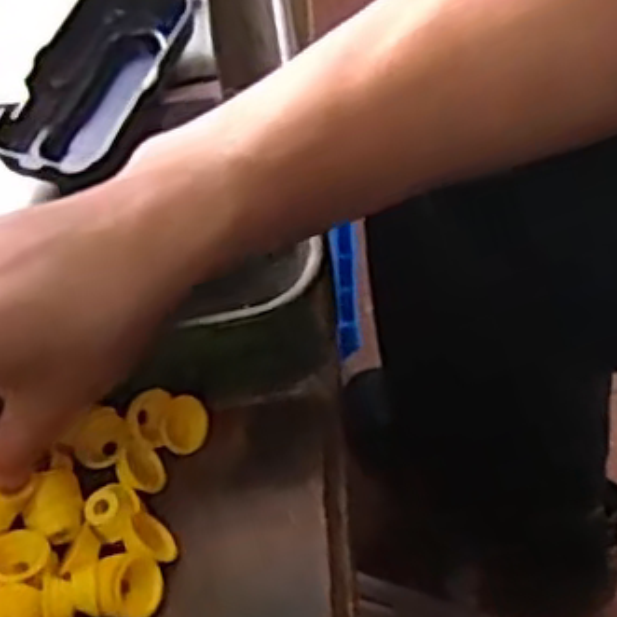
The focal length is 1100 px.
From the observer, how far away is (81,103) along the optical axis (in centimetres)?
48.8

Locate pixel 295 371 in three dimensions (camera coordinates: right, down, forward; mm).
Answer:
(-6, 28, 479)

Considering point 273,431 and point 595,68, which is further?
point 273,431

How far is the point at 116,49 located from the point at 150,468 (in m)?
0.188

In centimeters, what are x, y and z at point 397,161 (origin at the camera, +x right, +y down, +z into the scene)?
(3.1, -5.1, 38.3)

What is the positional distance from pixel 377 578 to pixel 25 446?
46.6cm

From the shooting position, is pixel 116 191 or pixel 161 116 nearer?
pixel 116 191

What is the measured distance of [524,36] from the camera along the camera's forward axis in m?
0.376

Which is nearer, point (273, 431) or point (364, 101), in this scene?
point (364, 101)

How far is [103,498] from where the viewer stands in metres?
0.441

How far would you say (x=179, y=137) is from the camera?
38.1 cm

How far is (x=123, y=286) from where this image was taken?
0.370m

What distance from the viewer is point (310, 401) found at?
478mm

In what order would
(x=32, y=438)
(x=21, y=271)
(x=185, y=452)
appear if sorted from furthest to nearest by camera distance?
(x=185, y=452), (x=32, y=438), (x=21, y=271)

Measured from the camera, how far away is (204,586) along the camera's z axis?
0.427m

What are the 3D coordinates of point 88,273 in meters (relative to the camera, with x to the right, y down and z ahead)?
(-0.072, -0.011, 0.367)

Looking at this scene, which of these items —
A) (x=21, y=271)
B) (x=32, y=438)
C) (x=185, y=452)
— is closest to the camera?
(x=21, y=271)

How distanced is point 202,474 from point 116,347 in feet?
0.329

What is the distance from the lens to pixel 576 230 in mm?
516

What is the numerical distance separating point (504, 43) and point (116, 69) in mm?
201

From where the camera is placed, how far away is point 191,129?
1.252 ft

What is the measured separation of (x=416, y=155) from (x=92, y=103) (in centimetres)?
17.5

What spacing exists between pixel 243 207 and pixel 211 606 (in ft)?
0.522
